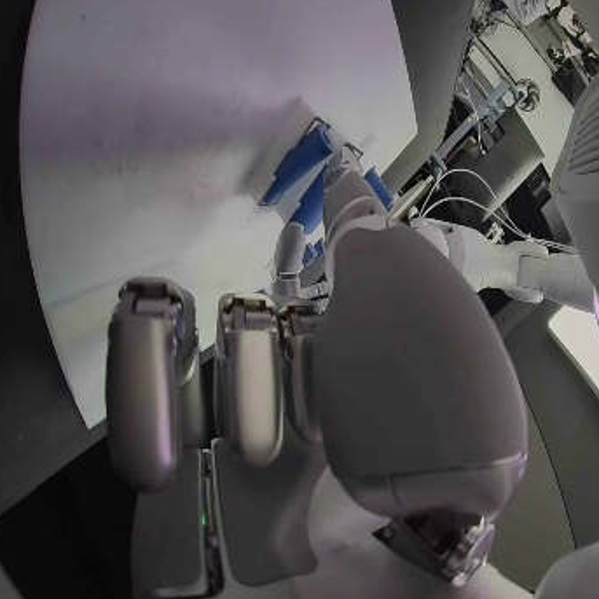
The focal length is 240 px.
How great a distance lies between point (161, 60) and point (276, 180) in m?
0.083

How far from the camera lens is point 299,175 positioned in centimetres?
12.4

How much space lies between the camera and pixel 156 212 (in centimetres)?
9.6

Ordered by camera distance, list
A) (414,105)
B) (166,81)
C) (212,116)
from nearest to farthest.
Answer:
(166,81) < (212,116) < (414,105)

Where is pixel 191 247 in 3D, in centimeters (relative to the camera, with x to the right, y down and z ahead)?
(-6.7, -2.5, 13.7)

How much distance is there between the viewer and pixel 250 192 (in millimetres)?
137

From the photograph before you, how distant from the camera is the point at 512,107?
34.90 inches

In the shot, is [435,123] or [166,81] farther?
[435,123]

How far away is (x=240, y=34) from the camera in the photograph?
0.192 ft

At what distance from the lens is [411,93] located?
173 millimetres

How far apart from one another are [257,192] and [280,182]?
0.015 metres

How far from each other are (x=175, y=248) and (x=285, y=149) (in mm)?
78

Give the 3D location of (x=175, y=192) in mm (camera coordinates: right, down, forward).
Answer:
(-58, -38, 97)

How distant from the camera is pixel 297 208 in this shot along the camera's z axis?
0.160 metres

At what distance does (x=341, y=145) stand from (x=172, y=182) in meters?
0.096

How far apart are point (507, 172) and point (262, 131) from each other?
1702 mm

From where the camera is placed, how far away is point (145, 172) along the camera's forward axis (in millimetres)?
76

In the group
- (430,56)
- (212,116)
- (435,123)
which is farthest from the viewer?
(435,123)

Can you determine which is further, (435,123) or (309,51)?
(435,123)

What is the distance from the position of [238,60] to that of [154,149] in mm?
41

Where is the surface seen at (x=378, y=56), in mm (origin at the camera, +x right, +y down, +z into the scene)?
(45, -120, 107)

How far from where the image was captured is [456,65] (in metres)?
0.182

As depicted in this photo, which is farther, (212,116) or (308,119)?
(308,119)
